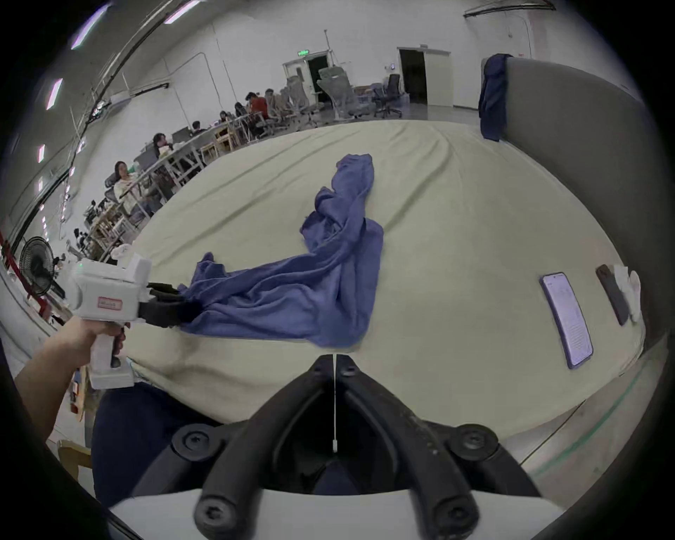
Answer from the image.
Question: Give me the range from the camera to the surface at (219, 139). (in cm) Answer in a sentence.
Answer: The surface at (219, 139) has a depth from the camera of 373.4 centimetres.

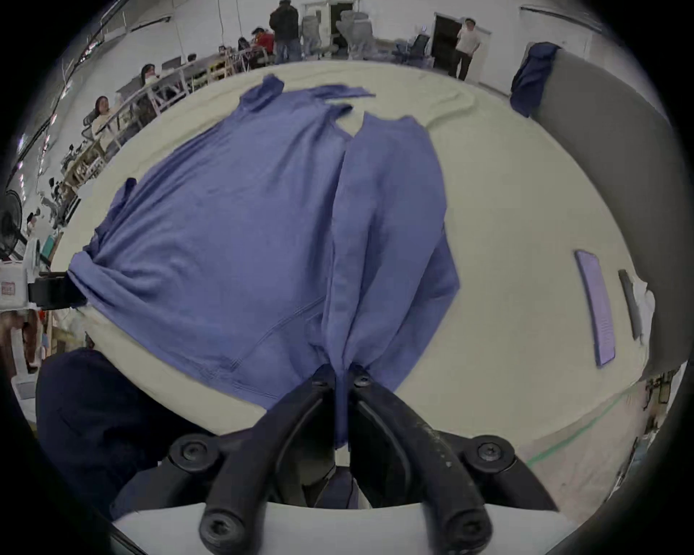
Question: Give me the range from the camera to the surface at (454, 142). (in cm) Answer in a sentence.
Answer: The surface at (454, 142) has a depth from the camera of 24.0 centimetres.

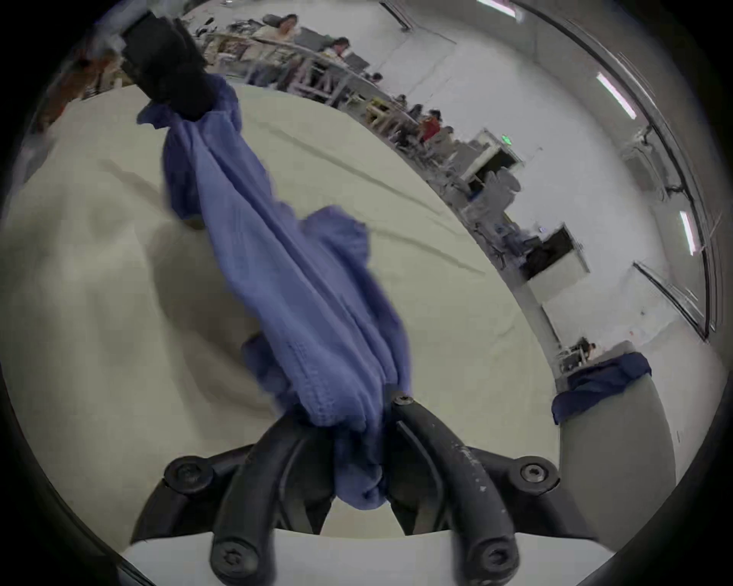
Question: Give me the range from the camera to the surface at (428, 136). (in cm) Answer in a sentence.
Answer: The surface at (428, 136) has a depth from the camera of 343.4 centimetres.

